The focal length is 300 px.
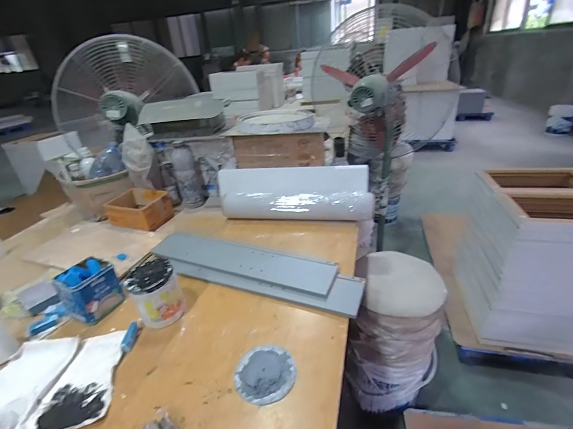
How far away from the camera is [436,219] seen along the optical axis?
199.3cm

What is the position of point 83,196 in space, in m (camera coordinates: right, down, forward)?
(-0.721, -0.063, 1.084)

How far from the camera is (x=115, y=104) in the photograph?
1.249m

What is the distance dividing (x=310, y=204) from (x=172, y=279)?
512 millimetres

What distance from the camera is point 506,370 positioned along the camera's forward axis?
1.265 m

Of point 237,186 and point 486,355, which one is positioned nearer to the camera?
point 237,186

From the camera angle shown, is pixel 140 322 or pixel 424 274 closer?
pixel 140 322

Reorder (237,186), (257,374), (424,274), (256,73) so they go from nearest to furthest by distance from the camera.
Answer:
1. (257,374)
2. (424,274)
3. (237,186)
4. (256,73)

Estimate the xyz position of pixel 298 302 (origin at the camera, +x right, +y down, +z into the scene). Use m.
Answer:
(0.029, 0.205, 0.708)

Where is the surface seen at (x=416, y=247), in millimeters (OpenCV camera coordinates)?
(984, 249, 2288)

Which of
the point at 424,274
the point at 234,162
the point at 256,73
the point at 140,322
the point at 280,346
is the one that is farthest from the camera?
the point at 256,73

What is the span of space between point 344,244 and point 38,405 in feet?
2.395

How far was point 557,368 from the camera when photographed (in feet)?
4.089

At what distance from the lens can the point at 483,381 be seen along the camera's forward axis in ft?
4.208

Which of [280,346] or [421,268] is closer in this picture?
[280,346]

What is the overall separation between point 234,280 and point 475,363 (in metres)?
1.181

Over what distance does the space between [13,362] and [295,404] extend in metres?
0.578

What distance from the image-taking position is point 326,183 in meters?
1.021

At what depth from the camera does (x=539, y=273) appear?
44.57 inches

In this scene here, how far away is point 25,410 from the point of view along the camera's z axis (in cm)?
54.2

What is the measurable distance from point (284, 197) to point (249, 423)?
0.684m

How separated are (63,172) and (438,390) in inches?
67.00

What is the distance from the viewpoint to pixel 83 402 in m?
0.557
